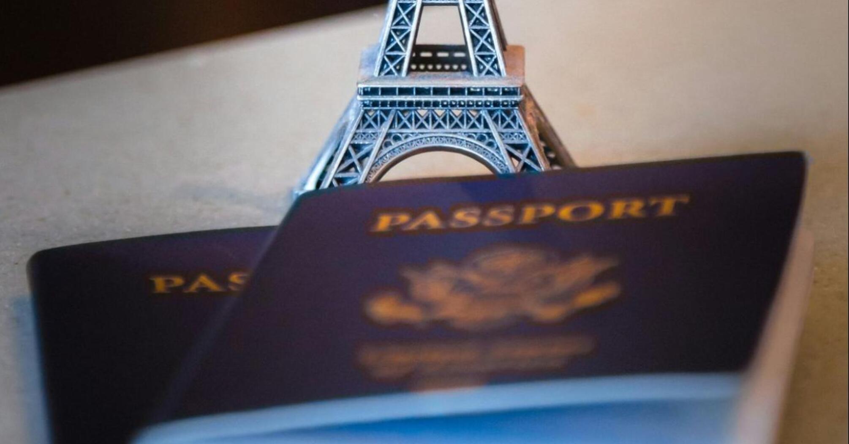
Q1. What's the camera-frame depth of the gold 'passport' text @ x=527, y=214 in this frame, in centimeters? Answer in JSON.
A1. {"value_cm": 25.5}

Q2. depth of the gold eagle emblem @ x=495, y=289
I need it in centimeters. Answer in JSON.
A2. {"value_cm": 23.8}

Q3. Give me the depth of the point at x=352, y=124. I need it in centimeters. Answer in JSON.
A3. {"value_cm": 28.0}

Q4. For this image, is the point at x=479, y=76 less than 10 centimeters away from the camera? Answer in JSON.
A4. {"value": false}

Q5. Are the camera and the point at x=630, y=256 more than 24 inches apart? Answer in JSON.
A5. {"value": false}

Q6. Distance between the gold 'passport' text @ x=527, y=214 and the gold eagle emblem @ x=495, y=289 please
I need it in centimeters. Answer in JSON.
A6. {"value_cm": 2.2}

